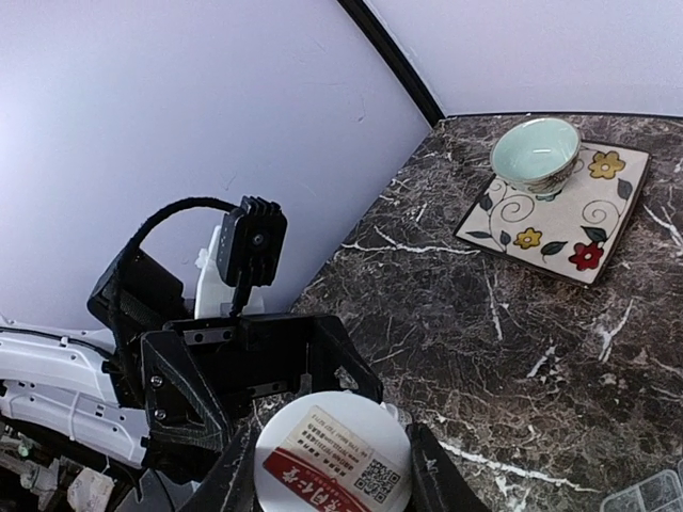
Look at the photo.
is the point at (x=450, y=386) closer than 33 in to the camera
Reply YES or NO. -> YES
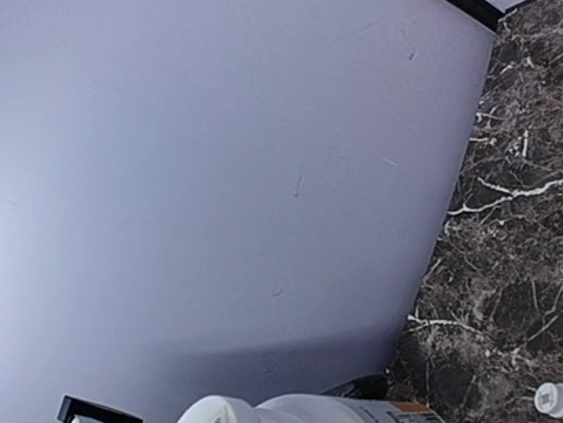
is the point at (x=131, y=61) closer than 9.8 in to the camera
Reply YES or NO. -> NO
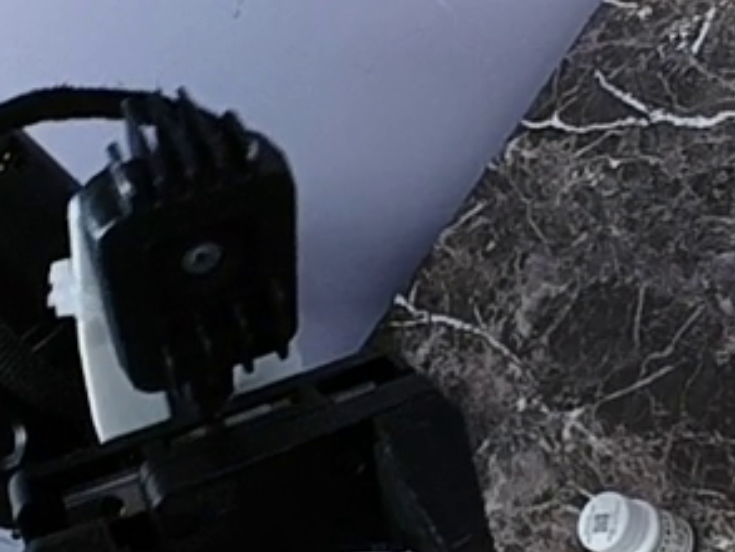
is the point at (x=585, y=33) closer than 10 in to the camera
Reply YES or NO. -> NO
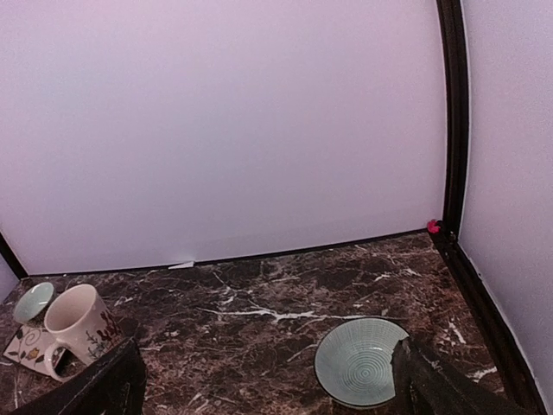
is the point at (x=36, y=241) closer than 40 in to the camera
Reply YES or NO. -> YES
